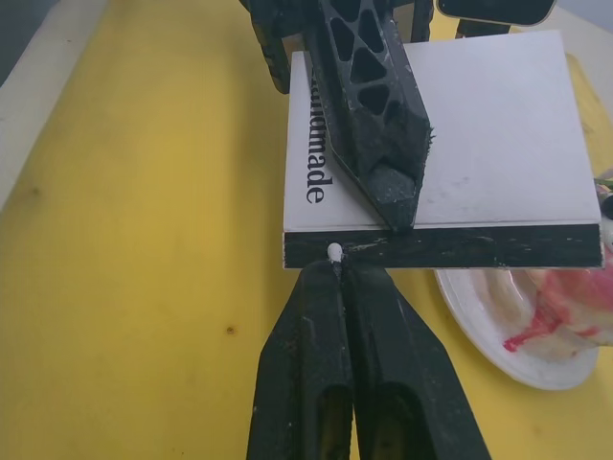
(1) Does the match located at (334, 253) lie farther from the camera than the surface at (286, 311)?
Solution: Yep.
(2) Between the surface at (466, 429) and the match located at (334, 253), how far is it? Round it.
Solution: About 0.06 m.
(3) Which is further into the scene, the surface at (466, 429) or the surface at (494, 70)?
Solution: The surface at (494, 70).
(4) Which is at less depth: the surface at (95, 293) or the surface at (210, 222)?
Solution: The surface at (95, 293).
